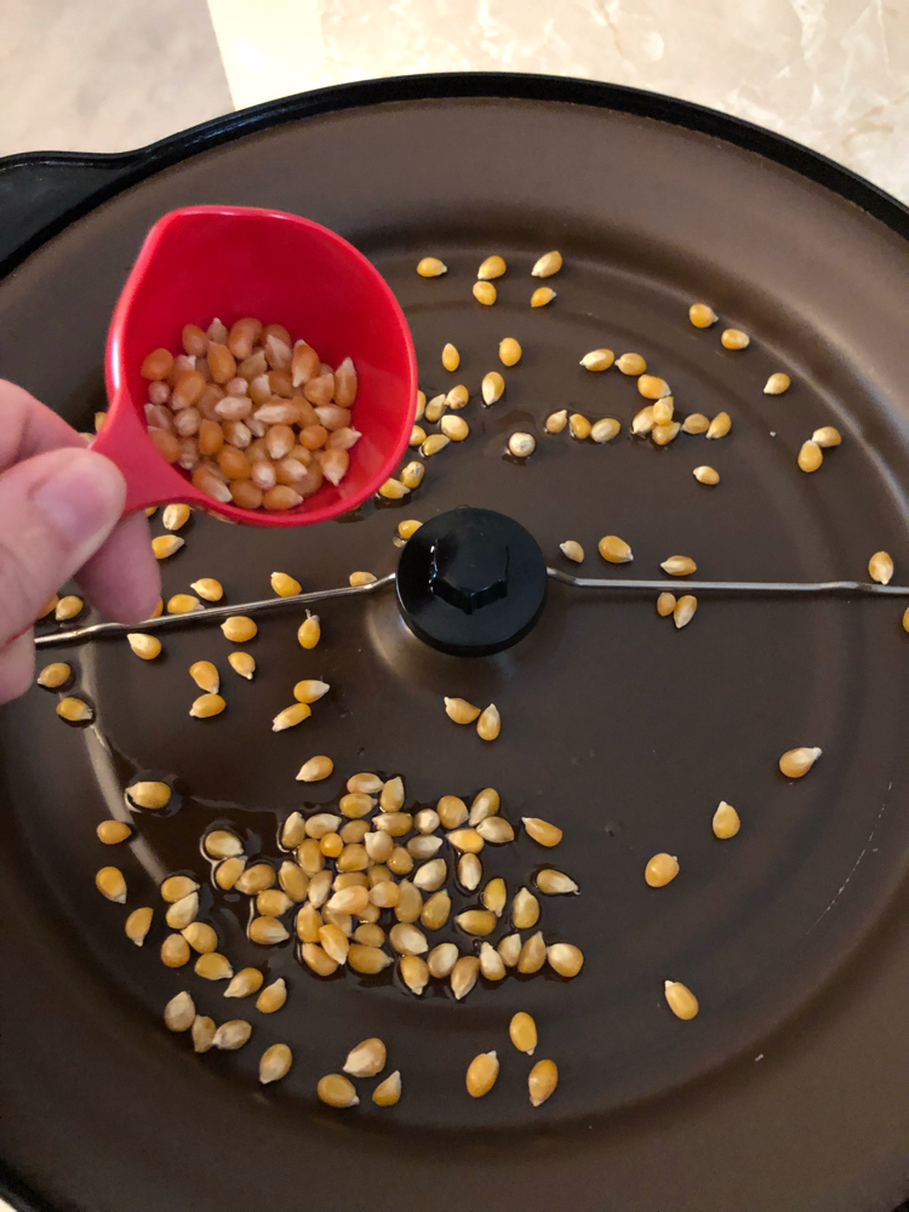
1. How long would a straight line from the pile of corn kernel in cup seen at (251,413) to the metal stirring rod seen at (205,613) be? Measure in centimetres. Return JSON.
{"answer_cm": 5.1}
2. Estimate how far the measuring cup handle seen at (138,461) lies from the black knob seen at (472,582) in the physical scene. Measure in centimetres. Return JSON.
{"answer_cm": 7.9}
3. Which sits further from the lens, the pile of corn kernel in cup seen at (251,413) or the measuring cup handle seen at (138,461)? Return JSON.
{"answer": "pile of corn kernel in cup"}
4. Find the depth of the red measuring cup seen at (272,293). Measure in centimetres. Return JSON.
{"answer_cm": 28.6}
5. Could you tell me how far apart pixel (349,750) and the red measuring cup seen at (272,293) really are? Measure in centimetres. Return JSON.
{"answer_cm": 11.1}
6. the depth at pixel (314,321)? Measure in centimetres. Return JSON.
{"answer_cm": 29.0}
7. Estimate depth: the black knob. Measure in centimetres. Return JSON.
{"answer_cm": 27.7}
